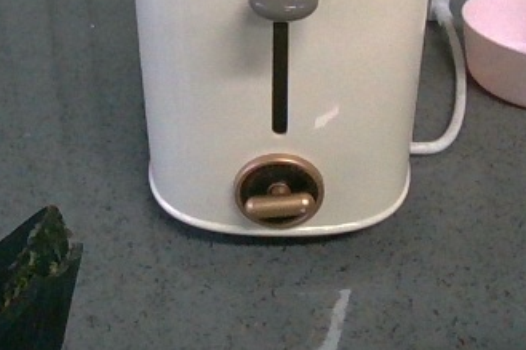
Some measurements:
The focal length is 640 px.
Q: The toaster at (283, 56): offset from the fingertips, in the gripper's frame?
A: left: 0.3 centimeters, then down: 4.9 centimeters, then forward: 14.2 centimeters
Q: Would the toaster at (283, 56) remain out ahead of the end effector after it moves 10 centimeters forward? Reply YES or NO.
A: YES
